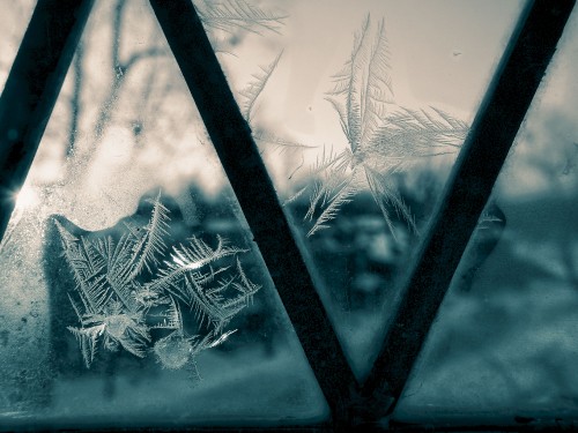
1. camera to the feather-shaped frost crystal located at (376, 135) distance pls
0.15 metres
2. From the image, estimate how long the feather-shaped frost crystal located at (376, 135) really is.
0.07 metres
